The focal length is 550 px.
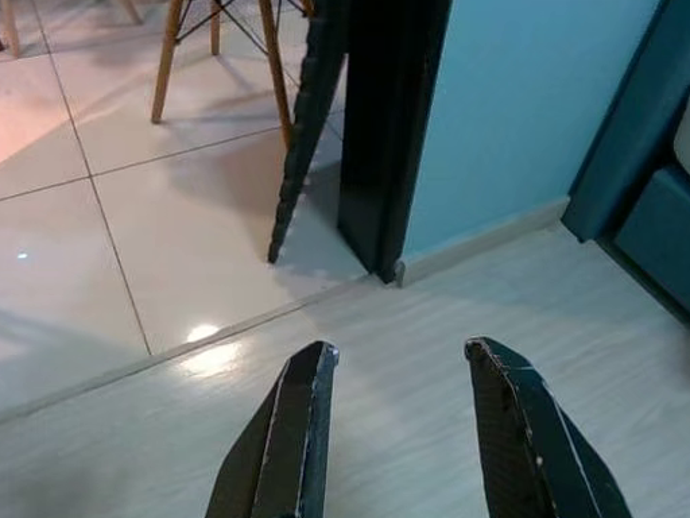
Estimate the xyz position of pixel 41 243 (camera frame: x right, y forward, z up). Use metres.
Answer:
(-0.582, 1.075, 0.030)

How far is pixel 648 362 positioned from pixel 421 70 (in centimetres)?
67.1

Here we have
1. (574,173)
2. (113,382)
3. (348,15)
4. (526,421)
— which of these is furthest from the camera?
(574,173)

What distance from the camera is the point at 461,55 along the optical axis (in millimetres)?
717

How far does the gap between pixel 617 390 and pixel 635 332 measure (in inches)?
5.56

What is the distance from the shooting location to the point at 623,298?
106.0 cm

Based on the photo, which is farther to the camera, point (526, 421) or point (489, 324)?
point (489, 324)

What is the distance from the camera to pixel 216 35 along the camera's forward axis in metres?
1.509

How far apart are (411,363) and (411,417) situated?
0.321 ft

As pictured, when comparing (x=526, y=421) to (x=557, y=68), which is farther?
(x=557, y=68)

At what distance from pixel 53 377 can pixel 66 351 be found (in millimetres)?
47

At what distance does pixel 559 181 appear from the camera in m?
1.078

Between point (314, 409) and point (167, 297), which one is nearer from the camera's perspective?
point (314, 409)

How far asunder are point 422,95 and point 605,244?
629 millimetres

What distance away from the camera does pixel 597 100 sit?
0.938m

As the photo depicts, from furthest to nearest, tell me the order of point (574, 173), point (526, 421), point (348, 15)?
point (574, 173) > point (348, 15) > point (526, 421)

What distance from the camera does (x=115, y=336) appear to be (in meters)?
0.950

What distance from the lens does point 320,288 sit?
3.416ft

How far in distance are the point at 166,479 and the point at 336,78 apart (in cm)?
65.3

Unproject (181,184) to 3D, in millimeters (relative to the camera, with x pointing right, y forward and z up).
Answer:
(-353, 1207, 163)

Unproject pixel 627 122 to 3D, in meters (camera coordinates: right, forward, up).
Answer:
(0.495, 0.946, 0.240)

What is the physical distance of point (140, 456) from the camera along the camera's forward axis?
0.832 m

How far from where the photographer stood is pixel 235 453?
7.9cm
